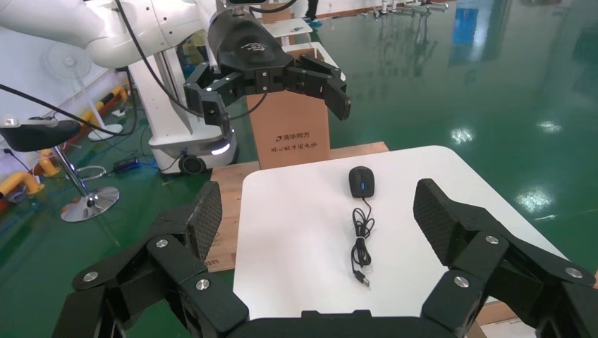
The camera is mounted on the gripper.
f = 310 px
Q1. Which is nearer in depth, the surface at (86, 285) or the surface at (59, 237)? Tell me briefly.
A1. Closer: the surface at (86, 285)

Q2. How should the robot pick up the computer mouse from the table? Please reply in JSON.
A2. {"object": "computer mouse", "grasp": "close the fingers gently on both sides of the body", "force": "light", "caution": "lift slowly so the attached cable does not snag, and do not pull on the cable"}

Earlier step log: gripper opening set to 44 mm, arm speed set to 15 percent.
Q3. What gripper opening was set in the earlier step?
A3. The gripper opening was set to 44 mm.

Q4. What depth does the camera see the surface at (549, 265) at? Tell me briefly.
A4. Roughly 88 mm from the viewpoint.

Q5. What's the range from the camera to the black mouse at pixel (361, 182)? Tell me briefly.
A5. Somewhere near 723 mm.

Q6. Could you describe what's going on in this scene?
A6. A gripper with dark fingers is facing a white table that holds a wired computer mouse with its cable bundled up. Another robot arm with a gripper reaches in from the upper left, near a cardboard box. Around them is an indoor space with a shiny floor, a stool and a standing fan.

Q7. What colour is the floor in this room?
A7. Glossy dark green.

